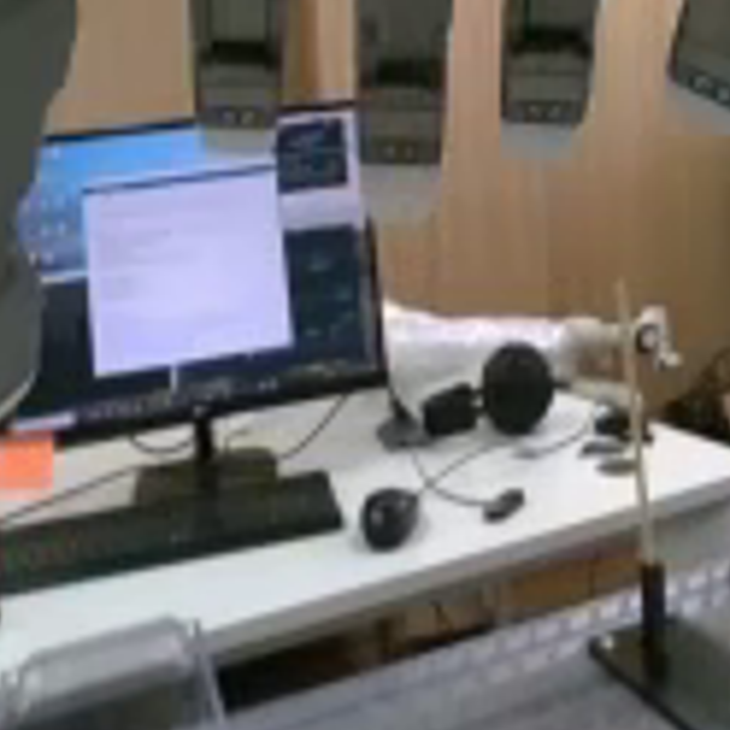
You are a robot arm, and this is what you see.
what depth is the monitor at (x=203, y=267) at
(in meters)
The monitor at (x=203, y=267) appears at a camera distance of 1.12 meters.
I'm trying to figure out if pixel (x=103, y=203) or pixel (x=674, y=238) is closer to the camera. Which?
Between pixel (x=103, y=203) and pixel (x=674, y=238), the one closer to the camera is pixel (x=103, y=203).
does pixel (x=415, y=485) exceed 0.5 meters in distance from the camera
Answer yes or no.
Yes.
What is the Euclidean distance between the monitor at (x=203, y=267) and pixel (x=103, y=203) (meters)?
A string stretched from the monitor at (x=203, y=267) to pixel (x=103, y=203) would measure 0.15 meters.
